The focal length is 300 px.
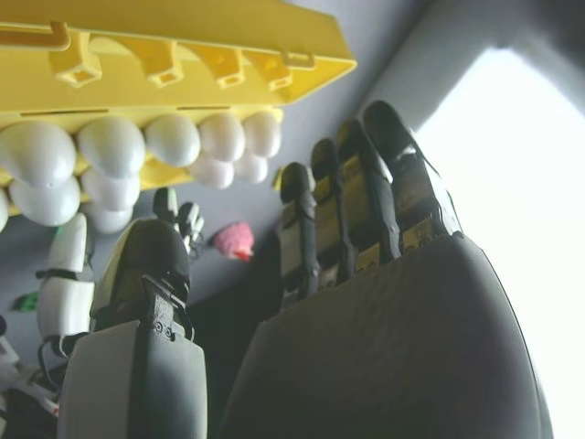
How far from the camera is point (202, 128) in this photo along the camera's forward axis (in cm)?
26.1

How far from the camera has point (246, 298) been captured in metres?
0.902

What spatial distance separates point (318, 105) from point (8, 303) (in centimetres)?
46.6

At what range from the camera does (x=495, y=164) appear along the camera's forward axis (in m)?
0.366

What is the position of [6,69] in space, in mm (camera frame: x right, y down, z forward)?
(-168, -90, 158)

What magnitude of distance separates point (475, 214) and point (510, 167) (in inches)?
3.01

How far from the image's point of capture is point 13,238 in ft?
0.939

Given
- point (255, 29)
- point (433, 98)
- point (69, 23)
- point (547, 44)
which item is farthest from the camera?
point (433, 98)

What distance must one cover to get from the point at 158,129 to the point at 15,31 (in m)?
0.130

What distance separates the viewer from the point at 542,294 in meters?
0.392

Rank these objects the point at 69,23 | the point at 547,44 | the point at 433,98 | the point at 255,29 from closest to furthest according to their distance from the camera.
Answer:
the point at 69,23, the point at 255,29, the point at 547,44, the point at 433,98

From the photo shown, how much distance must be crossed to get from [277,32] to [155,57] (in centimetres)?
7.3

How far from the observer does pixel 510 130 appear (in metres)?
0.340

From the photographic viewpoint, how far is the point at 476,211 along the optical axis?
0.408 m

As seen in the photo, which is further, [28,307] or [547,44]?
[28,307]

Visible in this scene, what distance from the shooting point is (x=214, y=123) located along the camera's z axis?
261mm

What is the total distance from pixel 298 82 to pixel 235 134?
0.250 ft

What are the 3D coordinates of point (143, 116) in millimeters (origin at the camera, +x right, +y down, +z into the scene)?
(-126, -87, 224)

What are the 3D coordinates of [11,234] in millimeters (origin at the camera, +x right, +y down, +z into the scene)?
(-289, 2, 281)

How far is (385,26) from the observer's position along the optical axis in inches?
14.09

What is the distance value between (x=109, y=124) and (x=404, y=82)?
0.360m

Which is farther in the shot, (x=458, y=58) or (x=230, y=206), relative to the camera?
(x=230, y=206)
